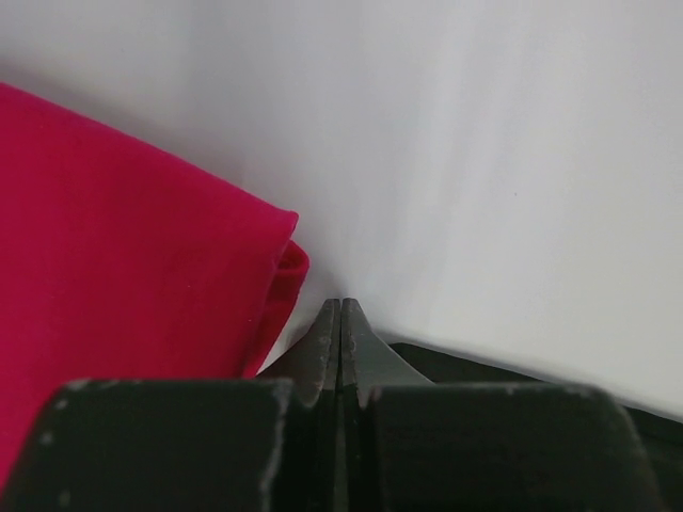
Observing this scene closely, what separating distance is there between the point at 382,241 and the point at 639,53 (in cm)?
11.4

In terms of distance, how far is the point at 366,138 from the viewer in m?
0.141

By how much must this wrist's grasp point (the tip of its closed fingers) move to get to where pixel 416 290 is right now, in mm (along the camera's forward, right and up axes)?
(9, 29, 6)

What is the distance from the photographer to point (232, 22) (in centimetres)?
12.6

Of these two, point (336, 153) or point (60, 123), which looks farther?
point (336, 153)

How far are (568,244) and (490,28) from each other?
0.281 feet

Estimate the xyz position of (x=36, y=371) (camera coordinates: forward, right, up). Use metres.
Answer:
(0.122, -0.091, -0.033)

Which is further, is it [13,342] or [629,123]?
[629,123]

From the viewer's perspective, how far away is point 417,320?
0.162m

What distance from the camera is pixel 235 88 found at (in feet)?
0.428

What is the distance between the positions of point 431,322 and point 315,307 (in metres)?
0.046

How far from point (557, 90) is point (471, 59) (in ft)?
0.113

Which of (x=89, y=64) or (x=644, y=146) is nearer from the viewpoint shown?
(x=89, y=64)

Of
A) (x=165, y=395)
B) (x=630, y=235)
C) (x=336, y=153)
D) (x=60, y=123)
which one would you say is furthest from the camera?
(x=630, y=235)

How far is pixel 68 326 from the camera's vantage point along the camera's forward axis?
11.9 centimetres

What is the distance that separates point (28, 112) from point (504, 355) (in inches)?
7.13

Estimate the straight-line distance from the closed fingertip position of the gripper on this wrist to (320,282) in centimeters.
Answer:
1.2

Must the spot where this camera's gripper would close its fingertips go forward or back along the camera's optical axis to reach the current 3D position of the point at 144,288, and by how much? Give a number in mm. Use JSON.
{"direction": "back", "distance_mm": 32}

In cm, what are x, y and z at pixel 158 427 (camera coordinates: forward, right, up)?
(3.2, -1.5, -1.3)

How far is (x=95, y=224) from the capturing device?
11.5 centimetres

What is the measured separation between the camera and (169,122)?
0.130m

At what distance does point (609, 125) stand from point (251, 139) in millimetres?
130

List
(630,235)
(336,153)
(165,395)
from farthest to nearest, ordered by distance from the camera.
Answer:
(630,235), (336,153), (165,395)

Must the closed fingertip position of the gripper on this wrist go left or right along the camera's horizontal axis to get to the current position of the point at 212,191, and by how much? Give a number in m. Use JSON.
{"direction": "left", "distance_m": 0.035}

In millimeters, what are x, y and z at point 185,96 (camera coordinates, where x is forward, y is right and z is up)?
(129, -50, 51)

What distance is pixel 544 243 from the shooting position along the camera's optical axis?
16.2 centimetres

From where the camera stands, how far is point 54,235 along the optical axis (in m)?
0.115
